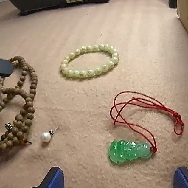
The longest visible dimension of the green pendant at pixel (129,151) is 3 cm.
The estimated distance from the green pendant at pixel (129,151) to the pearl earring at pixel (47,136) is 7 cm.
